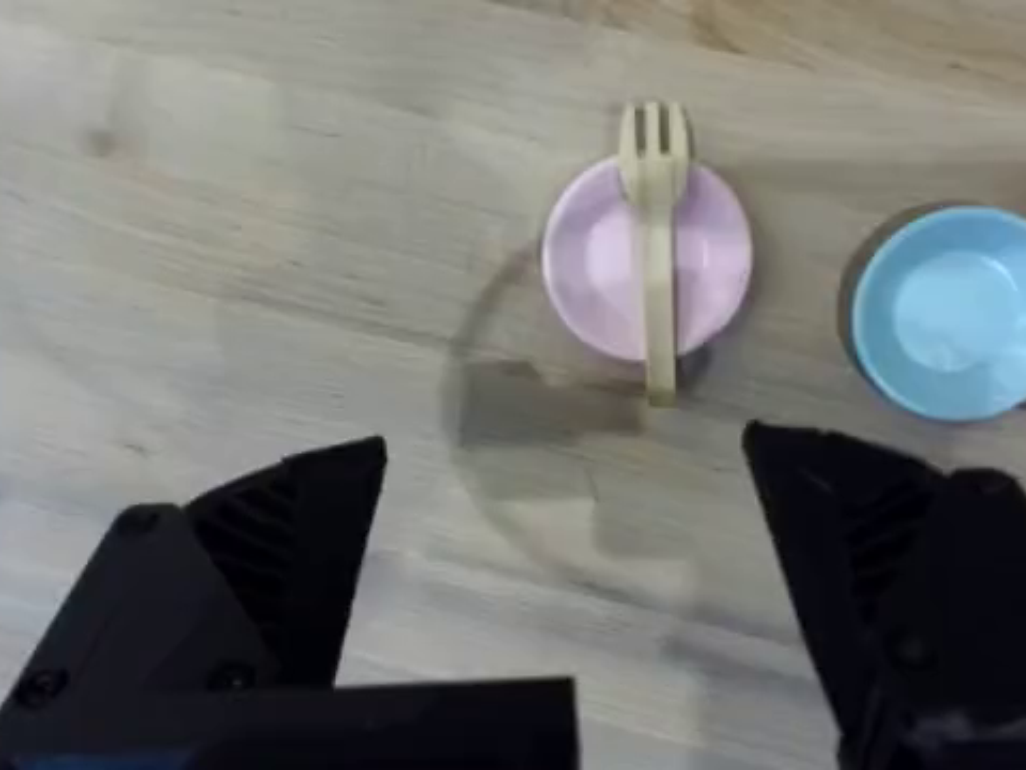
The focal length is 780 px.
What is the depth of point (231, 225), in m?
0.32
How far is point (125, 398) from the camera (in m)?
0.34
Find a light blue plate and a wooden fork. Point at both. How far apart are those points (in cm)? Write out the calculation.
Light blue plate: pixel (962, 311), depth: about 29.3 cm
Wooden fork: pixel (655, 236), depth: about 29.8 cm
Gap across the image: about 11.8 cm
Depth gap = 29.8 - 29.3 = 0.5 cm
Distance = sqrt(gap across the image^2 + depth gap^2) = sqrt(11.8^2 + 0.5^2) = 11.8 cm
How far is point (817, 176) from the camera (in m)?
0.30
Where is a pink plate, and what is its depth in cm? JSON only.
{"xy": [593, 270], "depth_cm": 30.5}
